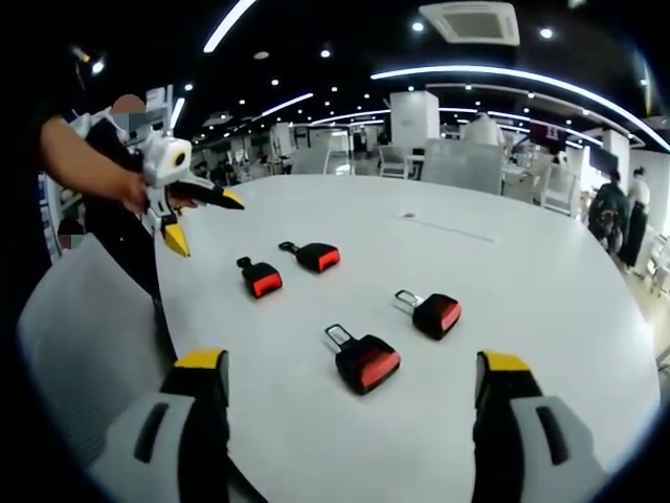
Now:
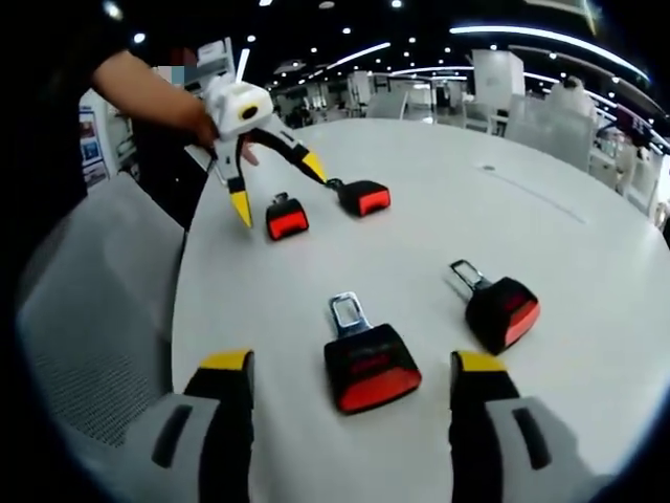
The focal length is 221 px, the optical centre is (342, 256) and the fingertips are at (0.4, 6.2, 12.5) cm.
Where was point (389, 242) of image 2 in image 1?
[347, 287]
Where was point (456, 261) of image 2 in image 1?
[398, 291]
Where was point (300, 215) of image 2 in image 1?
[276, 276]
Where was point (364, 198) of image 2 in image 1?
[322, 258]
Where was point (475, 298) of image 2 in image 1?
[416, 311]
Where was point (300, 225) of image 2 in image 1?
[276, 284]
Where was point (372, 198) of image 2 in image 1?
[327, 257]
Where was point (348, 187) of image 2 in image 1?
[303, 249]
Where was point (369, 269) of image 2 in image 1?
[339, 308]
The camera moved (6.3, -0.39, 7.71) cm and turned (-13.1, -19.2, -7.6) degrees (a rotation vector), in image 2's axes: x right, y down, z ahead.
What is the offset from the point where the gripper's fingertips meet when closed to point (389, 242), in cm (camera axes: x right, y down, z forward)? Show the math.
Same point in image 1: (347, 287)
Lens distortion: small
Corrected for the turn = (347, 287) rotated by (13.1, 19.2, 7.6) degrees = (423, 242)
Shift in x = 423 - 389 = 34 px
Pixels from centre = 423 - 342 = 81 px
Depth = (focal length × move right - pixels from centre × move ahead) / shift = (221 × 6.3 - 81 × 7.71) / 34 = (1392.3 - 624.51) / 34 = 767.79 / 34 = 22.6 cm
Right of the camera = (x - centre x) × depth / focal length = (389 - 342) × 22.6 / 221 = 4.8 cm
Down from the camera = (y - centre y) × depth / focal length = (242 - 256) × 22.6 / 221 = -1.4 cm
From the fingertips = (right, down, depth) - fingertips = (4.8, -1.4, 22.6) - (0.4, 6.2, 12.5) = (4.4, -7.6, 10.1) cm
Between the fingers? no
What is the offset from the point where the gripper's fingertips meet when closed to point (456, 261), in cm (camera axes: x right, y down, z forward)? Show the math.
Same point in image 1: (398, 291)
Lens distortion: too large to triangulate
Depth ≈ 17.9 cm
Right of the camera ≈ 10.3 cm
Down from the camera ≈ 0.4 cm
From the fingertips = (right, down, depth) - fingertips = (10.3, 0.4, 17.9) - (0.4, 6.2, 12.5) = (9.9, -5.8, 5.4) cm
Between the fingers? no
